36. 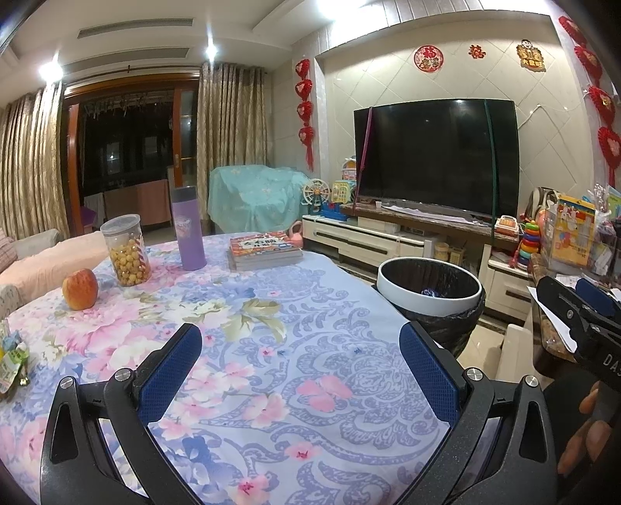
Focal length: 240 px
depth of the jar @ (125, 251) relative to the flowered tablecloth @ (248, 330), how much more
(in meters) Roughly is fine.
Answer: 0.1
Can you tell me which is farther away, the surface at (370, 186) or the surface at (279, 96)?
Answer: surface at (279, 96)
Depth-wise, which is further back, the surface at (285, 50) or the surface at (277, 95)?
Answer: surface at (277, 95)
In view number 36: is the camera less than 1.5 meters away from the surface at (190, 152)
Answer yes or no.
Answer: No
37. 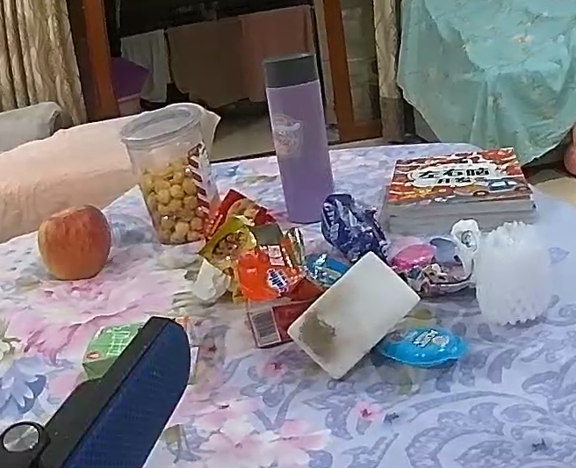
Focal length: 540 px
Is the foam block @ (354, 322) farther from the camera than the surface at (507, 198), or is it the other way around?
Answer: surface at (507, 198)
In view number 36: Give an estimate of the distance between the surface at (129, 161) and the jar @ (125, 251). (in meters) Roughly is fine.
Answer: 3.4
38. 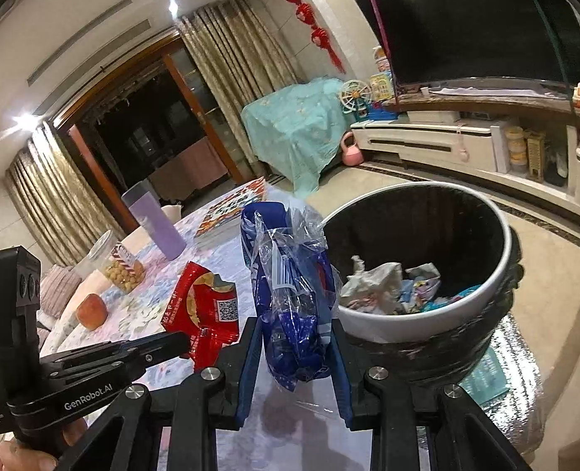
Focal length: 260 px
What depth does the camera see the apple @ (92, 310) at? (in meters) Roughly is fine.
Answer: 0.5
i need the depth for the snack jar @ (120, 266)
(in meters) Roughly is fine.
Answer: 0.5
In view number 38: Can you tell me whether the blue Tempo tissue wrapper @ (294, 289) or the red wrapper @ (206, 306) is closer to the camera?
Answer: blue Tempo tissue wrapper
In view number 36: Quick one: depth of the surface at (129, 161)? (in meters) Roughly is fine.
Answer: 2.7
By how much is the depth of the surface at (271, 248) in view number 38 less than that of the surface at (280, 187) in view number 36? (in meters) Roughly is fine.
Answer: 2.0
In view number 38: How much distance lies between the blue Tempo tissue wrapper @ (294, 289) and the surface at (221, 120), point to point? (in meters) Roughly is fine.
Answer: 2.9
